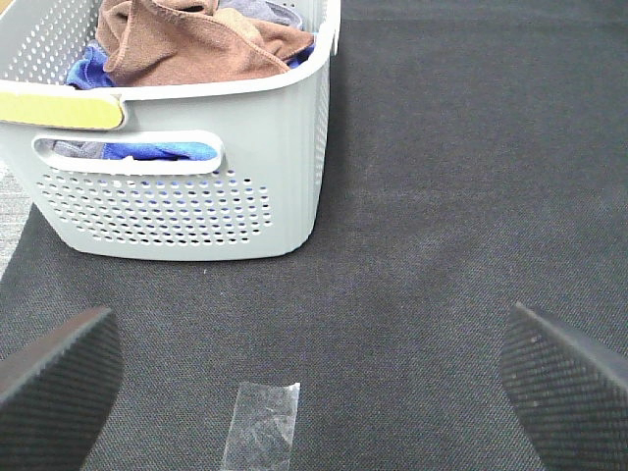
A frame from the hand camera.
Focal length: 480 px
Is the surface at (373,75) farther from the camera than the blue cloth near (94,69)? (Y/N)
Answer: Y
What's the front-to-back distance from the surface at (311,385) to the reddish-brown towel near (187,44), relative to the camera, in cm?
Answer: 10.4 centimetres
Of the surface at (190,367) and the surface at (64,128), which sits deeper in the scene?
Answer: the surface at (190,367)
